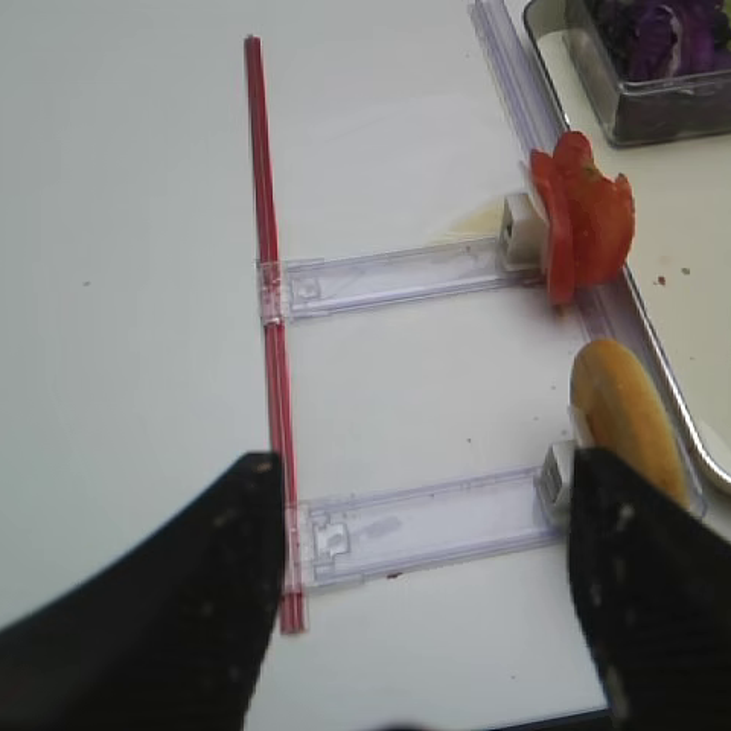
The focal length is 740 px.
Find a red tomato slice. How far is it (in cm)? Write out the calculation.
Pixel: (559, 258)
Edge pixels: (544, 154), (565, 303)
Span in pixels = √((565 - 544)² + (303 - 154)²) = 150 px
True span ≈ 7.8 cm
Distance = focal length · true span / span in pixels = 740 · 7.8 / 150 = 38.5 cm
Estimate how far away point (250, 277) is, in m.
0.41
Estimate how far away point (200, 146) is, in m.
0.47
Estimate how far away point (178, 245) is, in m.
0.43
